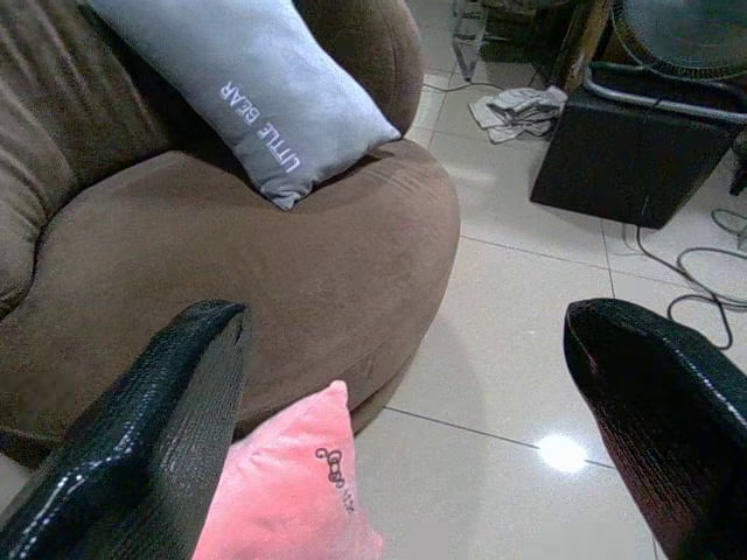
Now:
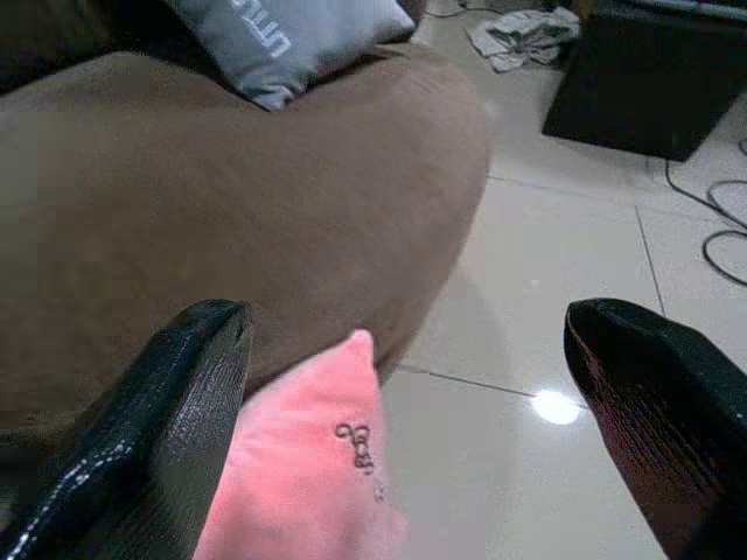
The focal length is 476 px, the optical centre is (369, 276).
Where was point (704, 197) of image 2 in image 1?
[674, 263]
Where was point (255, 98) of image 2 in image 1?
[273, 199]
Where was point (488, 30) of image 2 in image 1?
[488, 105]
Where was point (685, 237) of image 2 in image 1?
[653, 299]
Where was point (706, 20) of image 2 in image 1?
[665, 113]
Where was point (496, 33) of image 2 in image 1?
[494, 107]
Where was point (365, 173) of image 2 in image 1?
[351, 260]
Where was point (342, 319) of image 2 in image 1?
[327, 372]
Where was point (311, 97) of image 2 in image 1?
[315, 197]
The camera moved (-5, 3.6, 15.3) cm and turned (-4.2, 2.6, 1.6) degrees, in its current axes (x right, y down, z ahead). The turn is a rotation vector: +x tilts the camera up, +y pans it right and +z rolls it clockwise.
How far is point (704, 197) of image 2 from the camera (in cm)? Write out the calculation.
In image 1: (674, 263)
Lens distortion: small
Corrected for the turn = (674, 263) rotated by (4.2, -2.6, -1.6) degrees = (645, 221)
Shift in x = 645 − 704 = -59 px
Pixels from centre = 645 − 369 = 276 px
Depth = (focal length × move right − pixels from centre × move ahead) ÷ shift = (476 × (-5) − 276 × 15.3) ÷ (-59) = (-2380 − 4222.8) ÷ (-59) = -6602.8 ÷ (-59) = 111.9 cm
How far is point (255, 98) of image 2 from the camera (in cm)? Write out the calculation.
In image 1: (273, 199)
Lens distortion: small
Corrected for the turn = (273, 199) rotated by (4.2, -2.6, -1.6) degrees = (246, 165)
Shift in y = 165 − 98 = 67 px
Pixels from centre = 165 − 276 = -111 px
Depth = (focal length × move down − pixels from centre × move ahead) ÷ shift = (476 × 3.6 − (-111) × 15.3) ÷ 67 = (1713.6 − (-1698.3)) ÷ 67 = 3411.9 ÷ 67 = 50.9 cm
